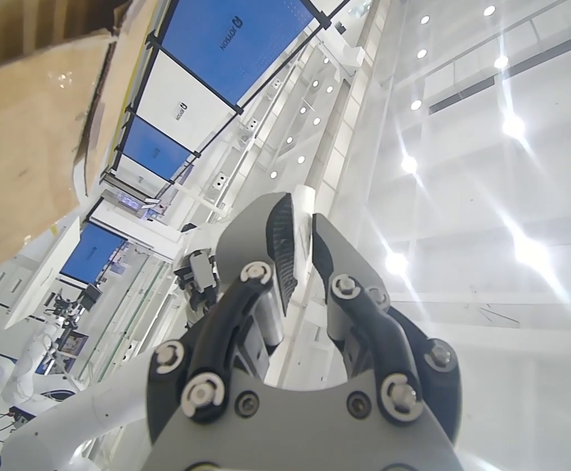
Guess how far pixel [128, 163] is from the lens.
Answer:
4833 mm
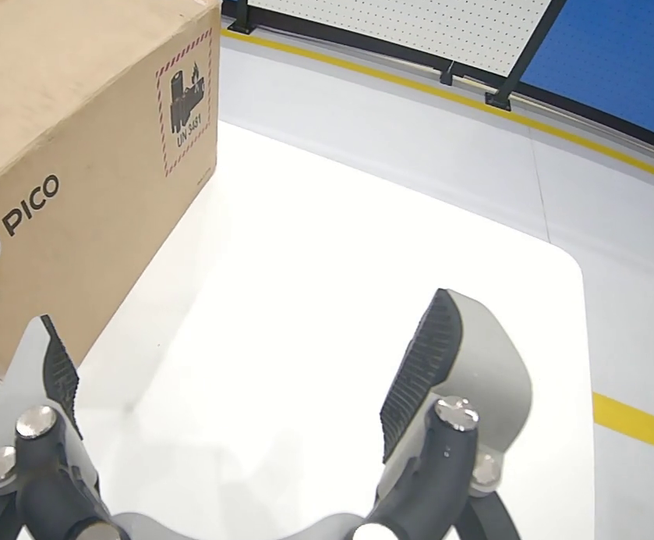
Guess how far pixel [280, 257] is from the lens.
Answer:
356 mm
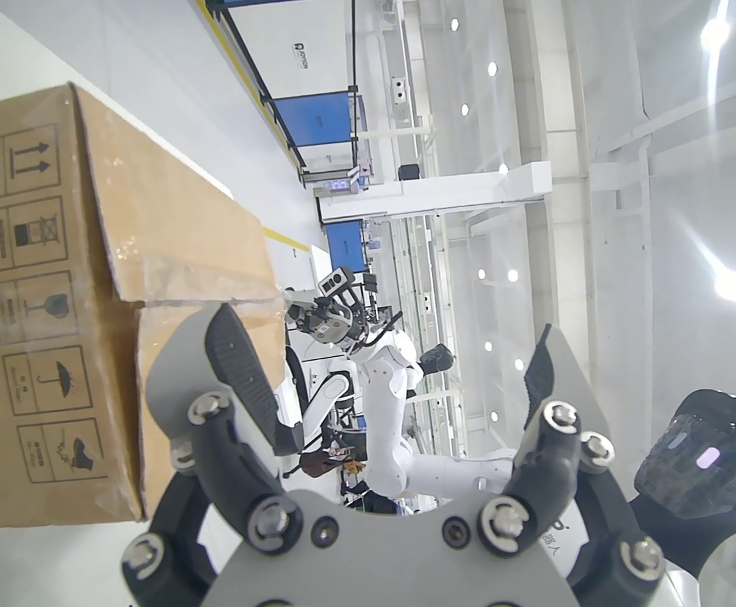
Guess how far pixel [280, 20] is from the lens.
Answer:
2654 mm
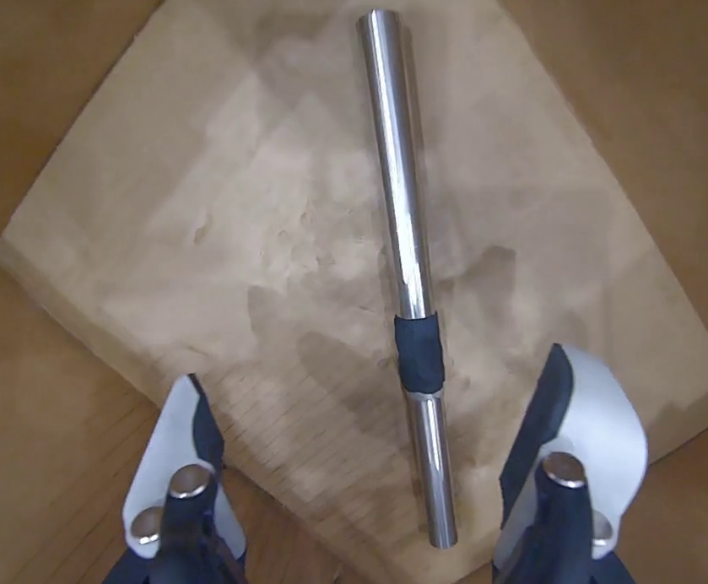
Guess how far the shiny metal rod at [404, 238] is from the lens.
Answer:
160 mm
